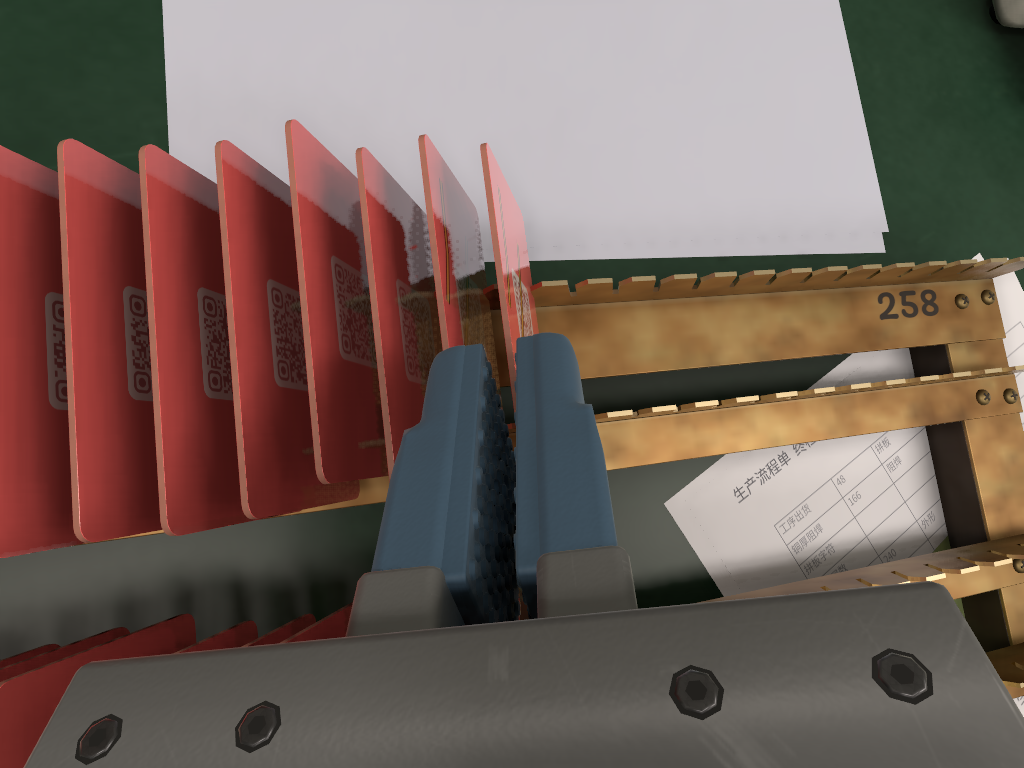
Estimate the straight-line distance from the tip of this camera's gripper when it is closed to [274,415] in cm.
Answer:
5.8

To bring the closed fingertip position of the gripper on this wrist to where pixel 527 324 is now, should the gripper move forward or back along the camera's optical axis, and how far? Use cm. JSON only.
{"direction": "forward", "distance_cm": 4.9}

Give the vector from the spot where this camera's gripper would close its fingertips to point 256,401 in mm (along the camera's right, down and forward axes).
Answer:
(-58, -2, 7)

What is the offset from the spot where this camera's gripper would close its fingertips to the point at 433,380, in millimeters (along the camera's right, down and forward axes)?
(-15, -6, -18)

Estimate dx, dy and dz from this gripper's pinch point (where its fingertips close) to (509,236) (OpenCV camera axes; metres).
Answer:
(-0.002, -0.046, 0.040)

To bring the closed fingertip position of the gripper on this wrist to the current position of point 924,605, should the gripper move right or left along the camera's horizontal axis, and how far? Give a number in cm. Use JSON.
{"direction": "right", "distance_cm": 3.8}

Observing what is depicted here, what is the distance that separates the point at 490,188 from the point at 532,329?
0.049m

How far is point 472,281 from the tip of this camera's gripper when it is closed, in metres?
0.062

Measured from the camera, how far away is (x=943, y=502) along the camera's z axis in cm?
27.2

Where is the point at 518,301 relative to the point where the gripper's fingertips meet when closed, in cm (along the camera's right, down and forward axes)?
(0.1, -2.8, 3.8)

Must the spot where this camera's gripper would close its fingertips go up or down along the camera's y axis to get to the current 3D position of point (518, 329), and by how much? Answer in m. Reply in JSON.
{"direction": "up", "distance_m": 0.020}

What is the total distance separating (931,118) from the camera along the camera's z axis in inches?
12.11

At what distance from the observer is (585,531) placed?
0.081 meters

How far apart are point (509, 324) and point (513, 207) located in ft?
0.180

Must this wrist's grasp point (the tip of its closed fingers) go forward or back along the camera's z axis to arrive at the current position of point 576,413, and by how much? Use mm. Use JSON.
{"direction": "back", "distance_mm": 33}

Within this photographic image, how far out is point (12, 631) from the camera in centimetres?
18.2

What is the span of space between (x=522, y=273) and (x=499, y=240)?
0.033m

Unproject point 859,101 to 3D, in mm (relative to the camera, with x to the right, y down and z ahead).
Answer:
(166, -135, 296)

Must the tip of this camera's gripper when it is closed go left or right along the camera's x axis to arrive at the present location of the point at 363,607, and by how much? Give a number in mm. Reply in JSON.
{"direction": "left", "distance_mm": 19}

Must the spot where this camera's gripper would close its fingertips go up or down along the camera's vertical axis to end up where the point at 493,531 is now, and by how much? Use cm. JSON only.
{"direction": "down", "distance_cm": 1.8}
